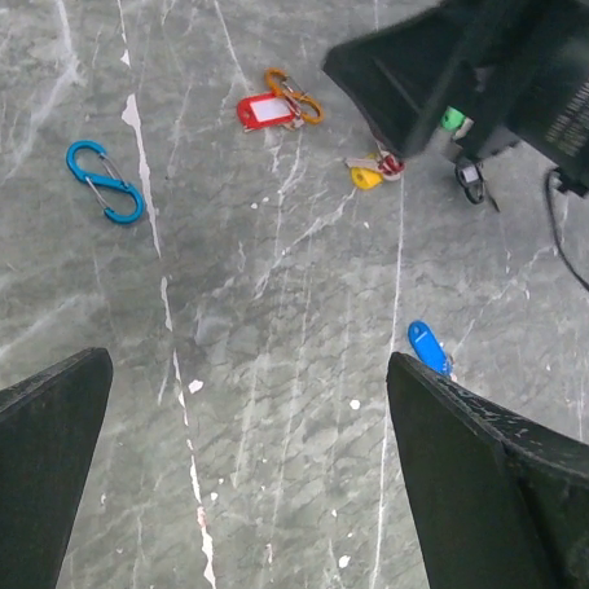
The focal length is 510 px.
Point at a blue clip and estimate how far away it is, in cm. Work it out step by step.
Location: (115, 181)
Edges: (74, 142), (134, 220)
Size in pixels = √((134 − 74)² + (220 − 142)²) = 98 px
Real size ≈ 5.2 cm
Depth = focal length × real size / size in pixels = 510 × 5.2 / 98 = 27.1 cm
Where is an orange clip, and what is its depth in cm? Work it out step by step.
Location: (282, 84)
Edges: (266, 70), (321, 121)
Size in pixels = √((321 − 266)² + (121 − 70)²) = 75 px
Real size ≈ 5.3 cm
Depth = focal length × real size / size in pixels = 510 × 5.3 / 75 = 36.0 cm
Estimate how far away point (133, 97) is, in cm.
30.2
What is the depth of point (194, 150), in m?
0.315
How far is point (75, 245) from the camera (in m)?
0.267
